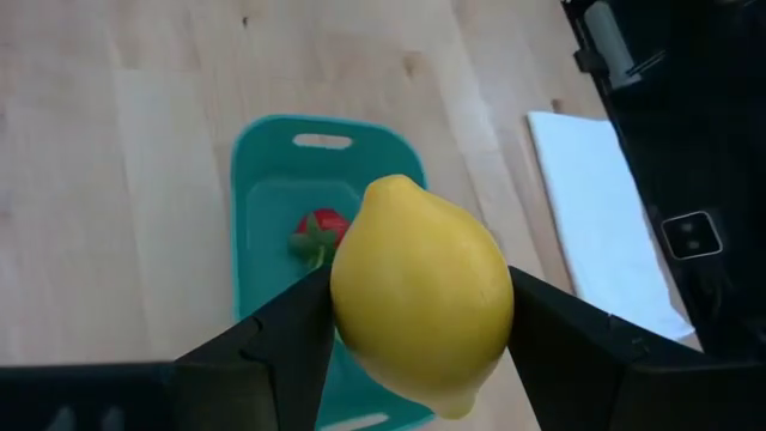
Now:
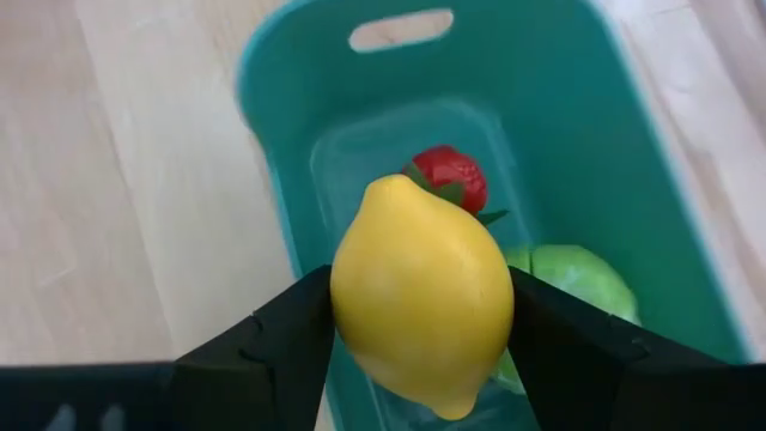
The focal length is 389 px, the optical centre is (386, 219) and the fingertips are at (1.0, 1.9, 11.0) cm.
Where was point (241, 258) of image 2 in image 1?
[195, 256]
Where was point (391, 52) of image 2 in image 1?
[314, 149]
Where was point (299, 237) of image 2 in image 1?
[239, 244]
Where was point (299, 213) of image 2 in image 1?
[240, 227]
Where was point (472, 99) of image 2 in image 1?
[350, 182]
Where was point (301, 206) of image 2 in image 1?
[239, 226]
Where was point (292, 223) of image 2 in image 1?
[237, 233]
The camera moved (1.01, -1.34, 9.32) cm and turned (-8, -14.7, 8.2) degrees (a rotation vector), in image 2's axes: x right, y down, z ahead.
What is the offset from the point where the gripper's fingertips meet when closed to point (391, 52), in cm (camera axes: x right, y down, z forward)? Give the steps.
Same point in image 1: (314, 149)
Lens distortion: small
Corrected for the turn = (314, 149) rotated by (8, 14.7, -8.2) degrees = (400, 97)
Disparity in y = 97 - 52 = 45 px
Pixels from centre = 97 - 219 = -122 px
Depth = (focal length * move down - pixels from centre * move ahead) / disparity = (389 * (-1.34) - (-122) * 9.32) / 45 = (-521.26 - (-1137.04)) / 45 = 615.78 / 45 = 13.7 cm
Right of the camera = (x - centre x) * depth / focal length = (391 - 386) * 13.7 / 389 = 0.2 cm
Down from the camera = (y - centre y) * depth / focal length = (52 - 219) * 13.7 / 389 = -5.9 cm
From the fingertips = (right, down, depth) - fingertips = (0.2, -5.9, 13.7) - (1.0, 1.9, 11.0) = (-0.8, -7.8, 2.7) cm
If I closed now, would that point be between the fingertips? no
